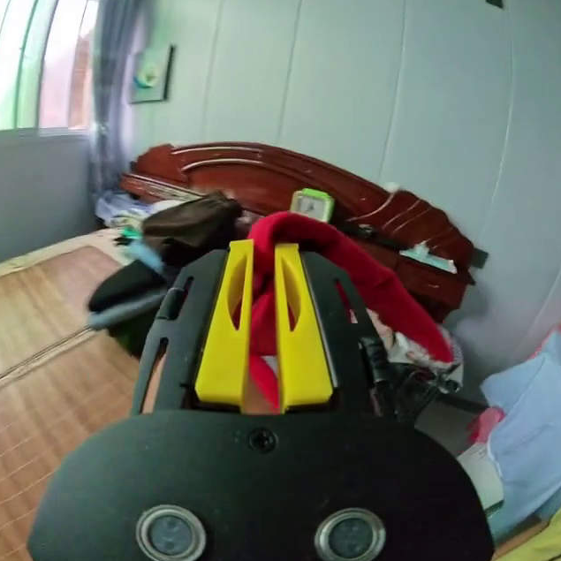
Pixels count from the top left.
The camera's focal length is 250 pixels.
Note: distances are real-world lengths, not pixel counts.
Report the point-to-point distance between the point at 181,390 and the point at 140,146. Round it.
About 193 centimeters.

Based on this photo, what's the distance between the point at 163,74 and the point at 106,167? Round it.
About 81 centimeters.

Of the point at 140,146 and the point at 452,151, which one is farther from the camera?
The point at 140,146.

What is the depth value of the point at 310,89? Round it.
About 94 centimeters.

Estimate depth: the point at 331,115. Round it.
About 96 centimeters.

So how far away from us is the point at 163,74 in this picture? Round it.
About 113 centimeters.

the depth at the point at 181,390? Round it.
About 6 centimeters.

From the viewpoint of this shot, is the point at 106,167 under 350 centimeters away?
Yes.

